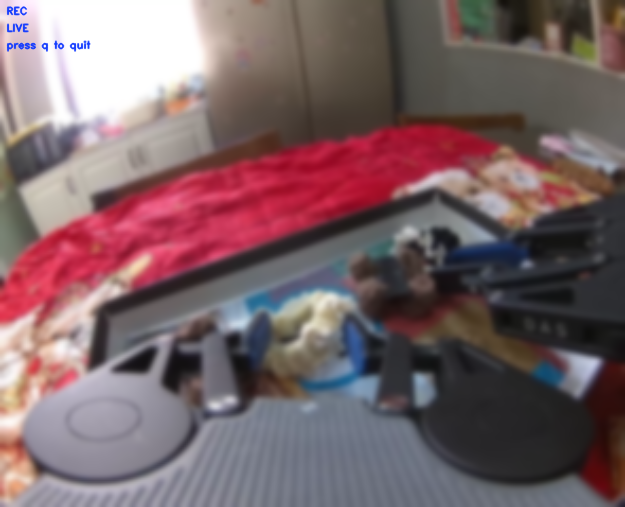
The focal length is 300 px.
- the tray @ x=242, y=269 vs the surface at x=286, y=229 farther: The surface at x=286, y=229.
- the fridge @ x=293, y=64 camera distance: 43 inches.
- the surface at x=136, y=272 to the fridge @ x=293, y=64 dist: 47 inches.
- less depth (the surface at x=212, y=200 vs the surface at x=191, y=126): The surface at x=212, y=200.
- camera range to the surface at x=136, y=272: 11 inches.
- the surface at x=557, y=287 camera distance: 3 inches.
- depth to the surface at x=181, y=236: 13 inches.
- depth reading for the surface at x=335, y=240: 9 inches.
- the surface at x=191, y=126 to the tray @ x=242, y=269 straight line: 59 inches.
